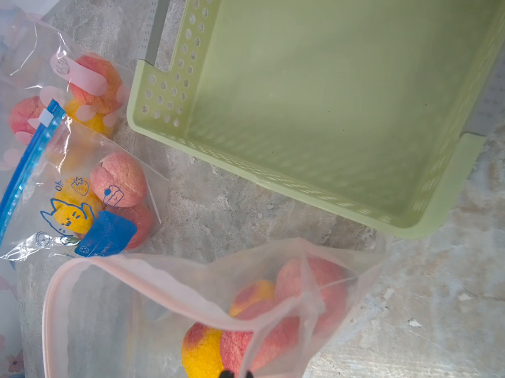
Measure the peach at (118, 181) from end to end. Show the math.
Actual size ≈ 5.8 cm
Edges: (94, 192), (142, 171)
Apparent size = √((142 − 94)² + (192 − 171)²) = 52 px
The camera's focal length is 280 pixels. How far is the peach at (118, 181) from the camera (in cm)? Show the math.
Distance from the camera = focal length × actual size ÷ apparent size = 280 × 5.8 ÷ 52 = 31.2 cm
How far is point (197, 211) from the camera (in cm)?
36.5
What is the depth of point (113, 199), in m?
0.32
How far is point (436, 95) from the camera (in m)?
0.24
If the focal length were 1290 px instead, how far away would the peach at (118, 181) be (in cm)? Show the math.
Distance from the camera = focal length × actual size ÷ apparent size = 1290 × 5.8 ÷ 52 = 143.9 cm
